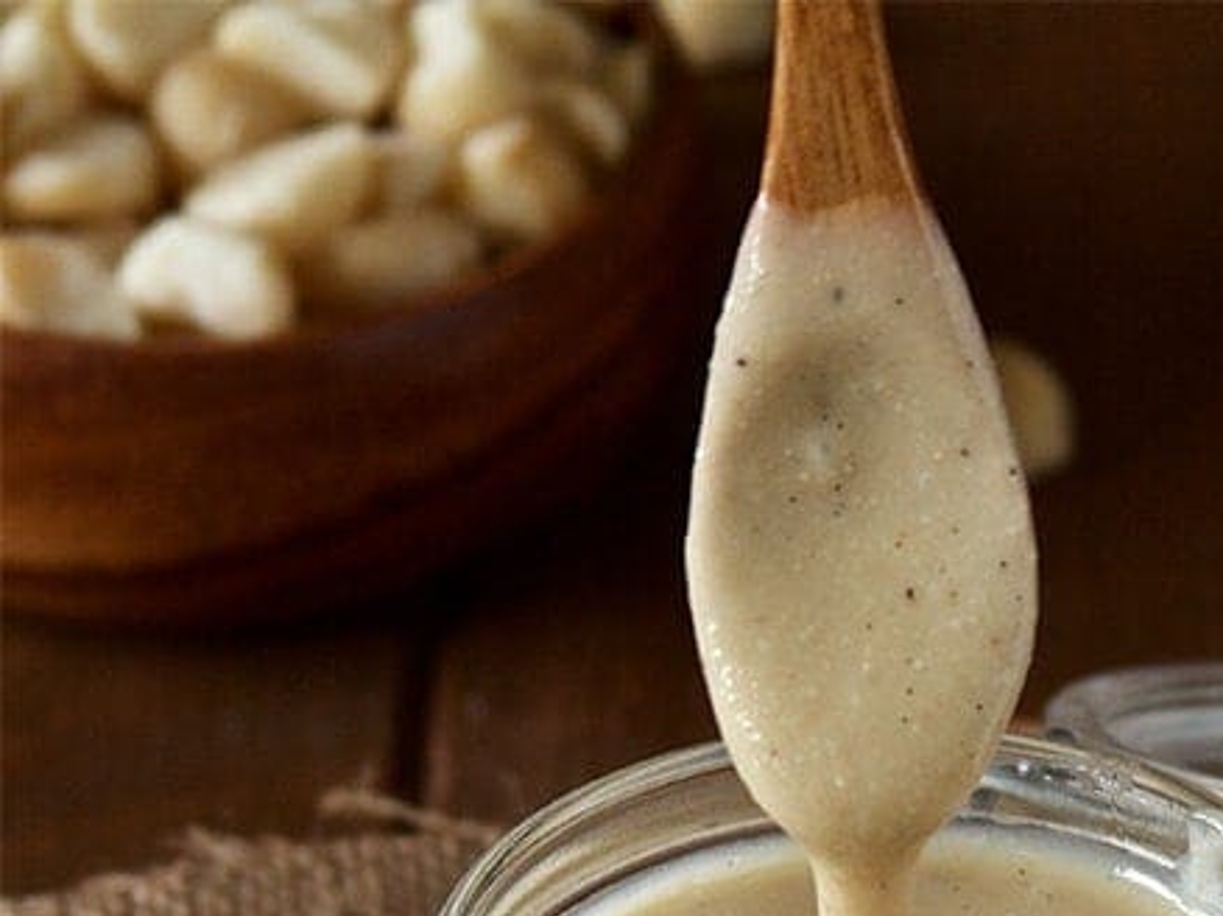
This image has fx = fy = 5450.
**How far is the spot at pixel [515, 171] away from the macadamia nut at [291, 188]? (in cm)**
around 3 centimetres

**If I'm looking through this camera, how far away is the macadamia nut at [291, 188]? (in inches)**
around 26 inches

